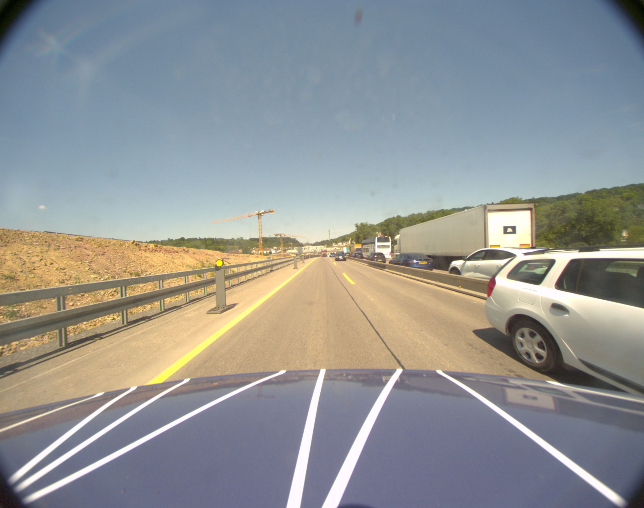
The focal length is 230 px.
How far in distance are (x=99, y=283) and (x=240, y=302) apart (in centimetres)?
824

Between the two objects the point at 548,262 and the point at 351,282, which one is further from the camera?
the point at 351,282

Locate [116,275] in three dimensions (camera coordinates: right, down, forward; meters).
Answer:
(-11.18, 1.02, 12.23)

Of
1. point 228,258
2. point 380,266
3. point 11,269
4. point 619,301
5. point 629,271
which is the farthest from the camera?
point 228,258

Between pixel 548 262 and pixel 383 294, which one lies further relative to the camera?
pixel 383 294

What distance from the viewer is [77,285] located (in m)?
9.77

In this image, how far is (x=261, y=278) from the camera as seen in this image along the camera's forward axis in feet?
54.8

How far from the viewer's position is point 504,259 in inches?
141

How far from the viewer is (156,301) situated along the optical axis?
6339 mm

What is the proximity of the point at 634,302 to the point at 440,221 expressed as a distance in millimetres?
15031

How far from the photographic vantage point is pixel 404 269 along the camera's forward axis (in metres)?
13.4

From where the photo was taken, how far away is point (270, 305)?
24.9 ft

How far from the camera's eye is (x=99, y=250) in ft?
43.8

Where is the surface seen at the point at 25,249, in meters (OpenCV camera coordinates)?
(-13.13, -0.29, 9.97)

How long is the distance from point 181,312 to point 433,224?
17.4 metres

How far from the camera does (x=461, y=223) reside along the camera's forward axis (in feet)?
46.6

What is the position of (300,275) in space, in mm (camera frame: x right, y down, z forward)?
(-1713, 1443, 17254)

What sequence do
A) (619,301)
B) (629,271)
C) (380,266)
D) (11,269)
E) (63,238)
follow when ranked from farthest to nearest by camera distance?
(380,266) > (63,238) > (11,269) > (619,301) > (629,271)

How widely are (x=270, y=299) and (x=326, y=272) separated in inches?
404

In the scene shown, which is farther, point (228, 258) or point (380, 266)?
point (228, 258)

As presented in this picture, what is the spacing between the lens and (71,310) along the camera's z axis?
337 inches

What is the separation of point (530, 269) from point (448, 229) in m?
14.1

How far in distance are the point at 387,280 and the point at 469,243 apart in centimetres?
547
